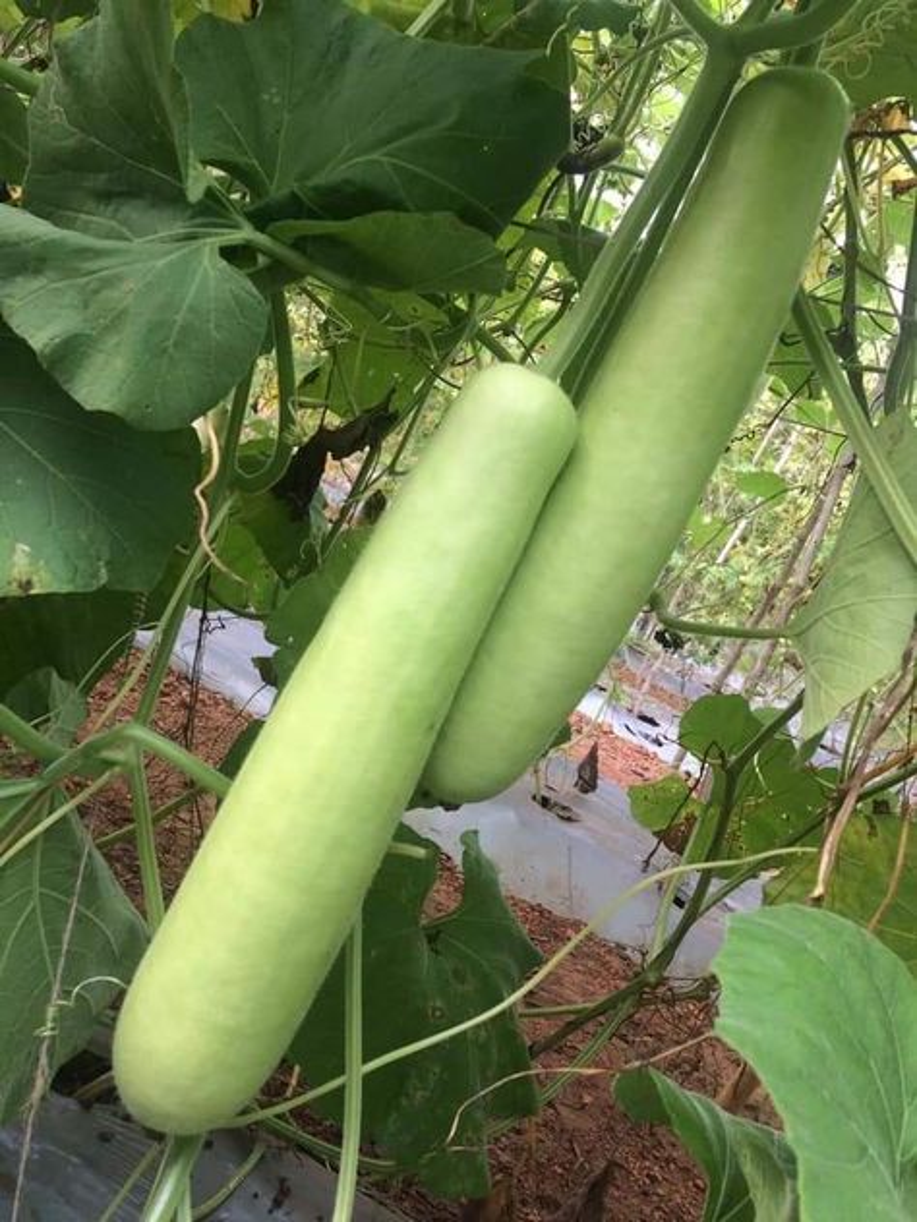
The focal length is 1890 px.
Question: Teleop here, how wide is the long green gourd @ [335, 766] so I can set the jaws? Tell me briefly.
Answer: Something like 2.5 inches.

Question: Which one is farther, camera-wise: the green leaf @ [426, 1006] or the long green gourd @ [335, 766]? Tell me briefly.
Answer: My answer is the green leaf.

Question: What would a ruler say the long green gourd @ [335, 766] is, lengthwise? Tell me briefly.
Answer: It's 13.5 inches long.

Question: Determine the distance from the long green gourd @ [335, 766] to the green leaf @ [426, 1006]. Tell me briefly.
Answer: Estimated: 20.0 inches.

Question: how far away is the plant stem @ [633, 227] from the camera in this shot
Tell me briefly.
Answer: It's about 32.5 inches away.

